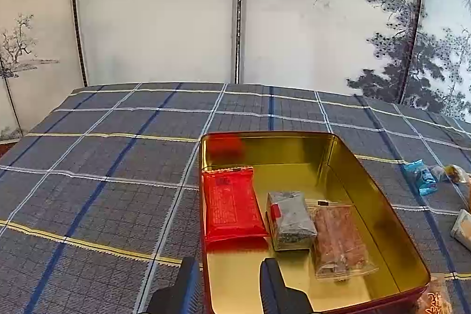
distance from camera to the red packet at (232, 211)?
11.3 in
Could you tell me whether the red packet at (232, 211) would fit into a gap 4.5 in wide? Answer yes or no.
Yes
